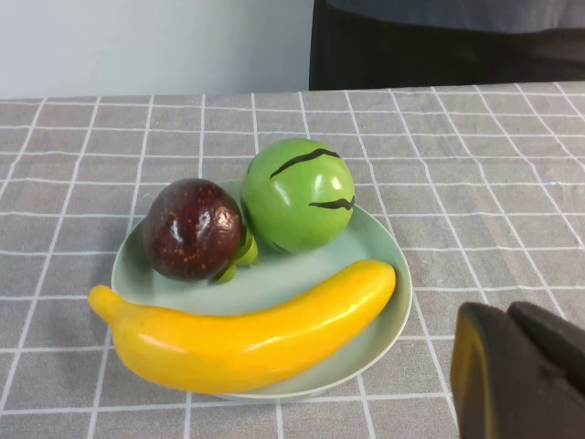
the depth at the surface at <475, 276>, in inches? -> Maybe 15.1 in.
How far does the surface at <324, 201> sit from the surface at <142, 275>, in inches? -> It's about 5.2 in.
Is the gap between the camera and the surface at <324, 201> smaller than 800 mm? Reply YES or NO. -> YES.
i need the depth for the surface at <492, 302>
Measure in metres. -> The depth is 0.366 m.
